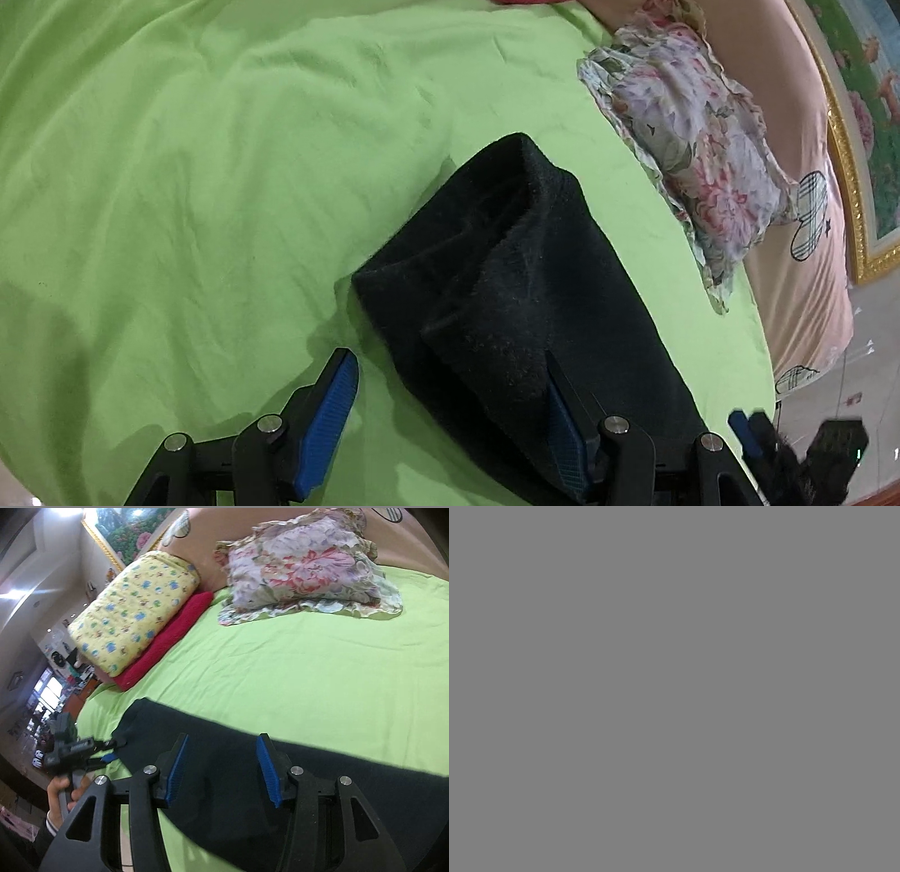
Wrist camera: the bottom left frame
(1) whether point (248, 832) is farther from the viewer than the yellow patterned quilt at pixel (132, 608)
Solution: No.
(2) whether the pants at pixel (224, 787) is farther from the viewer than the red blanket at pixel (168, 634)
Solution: No.
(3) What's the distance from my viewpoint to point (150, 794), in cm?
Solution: 6.1 centimeters.
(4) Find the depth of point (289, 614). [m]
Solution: 0.316 meters.
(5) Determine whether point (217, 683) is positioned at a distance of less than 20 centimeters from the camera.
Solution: No.
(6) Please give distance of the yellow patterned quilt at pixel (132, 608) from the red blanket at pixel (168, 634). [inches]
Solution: 6.5 inches.
